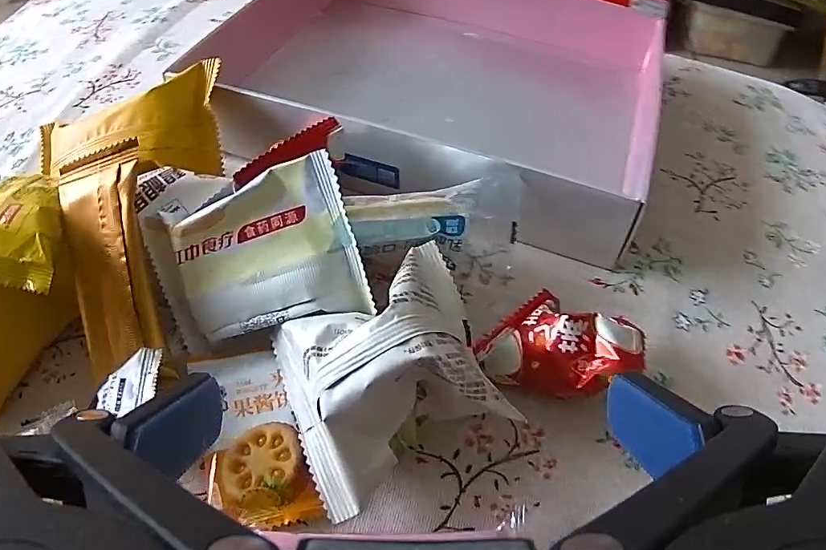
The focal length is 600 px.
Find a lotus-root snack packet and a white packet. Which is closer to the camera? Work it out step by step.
Lotus-root snack packet: pixel (6, 240), depth ≈ 19.0 cm
White packet: pixel (269, 255), depth ≈ 21.5 cm
Comparison: 19.0 < 21.5
Closer to the camera: lotus-root snack packet
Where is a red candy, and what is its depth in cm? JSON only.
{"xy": [546, 349], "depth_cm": 20.7}
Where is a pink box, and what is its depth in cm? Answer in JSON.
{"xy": [448, 74], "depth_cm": 37.0}
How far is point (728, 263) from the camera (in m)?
0.27
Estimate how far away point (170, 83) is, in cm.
26.4
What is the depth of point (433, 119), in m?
0.34
